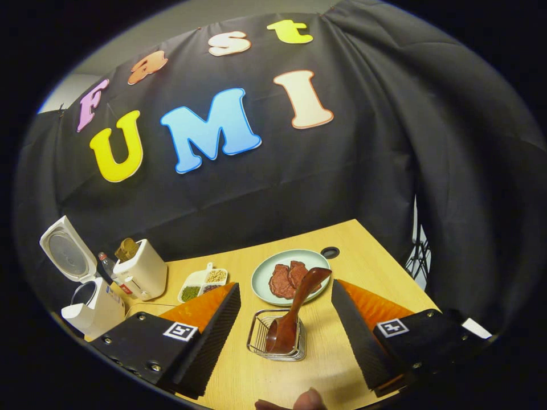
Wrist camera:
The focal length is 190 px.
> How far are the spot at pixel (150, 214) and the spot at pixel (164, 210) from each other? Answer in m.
Roughly 0.083 m
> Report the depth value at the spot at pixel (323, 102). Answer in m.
Roughly 0.577 m
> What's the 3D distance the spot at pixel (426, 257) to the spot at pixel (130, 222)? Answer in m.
Roughly 1.405 m
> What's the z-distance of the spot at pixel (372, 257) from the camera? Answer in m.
Roughly 0.417 m
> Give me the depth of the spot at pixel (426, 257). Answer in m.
Roughly 0.604 m
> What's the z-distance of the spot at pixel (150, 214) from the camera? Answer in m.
Roughly 0.661 m
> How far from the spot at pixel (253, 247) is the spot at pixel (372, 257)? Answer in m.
Roughly 0.398 m
